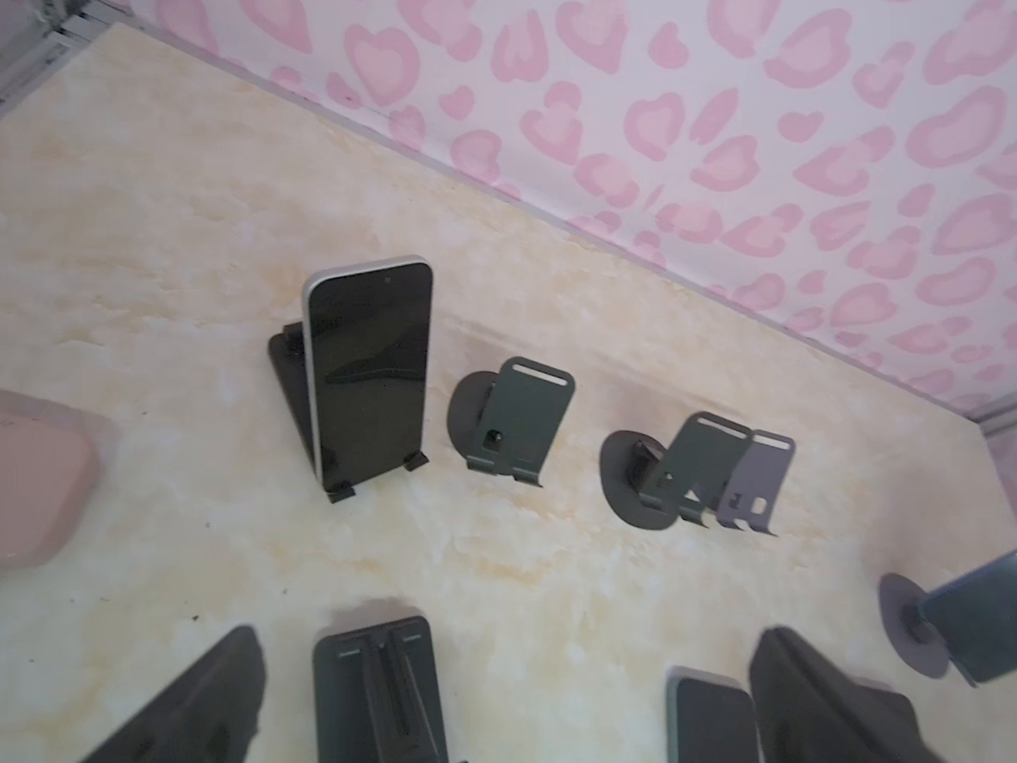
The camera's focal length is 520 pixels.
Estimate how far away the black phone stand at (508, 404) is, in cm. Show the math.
Actual size: about 8.4 cm
Opposite edges: (485, 472), (525, 358)
Apparent size = sqrt((525 - 485)^2 + (472 - 358)^2) = 121 px
Depth = focal length * actual size / apparent size = 520 * 8.4 / 121 = 36.1 cm
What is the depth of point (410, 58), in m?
0.50
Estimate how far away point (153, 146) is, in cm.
42.5
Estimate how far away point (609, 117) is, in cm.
50.9
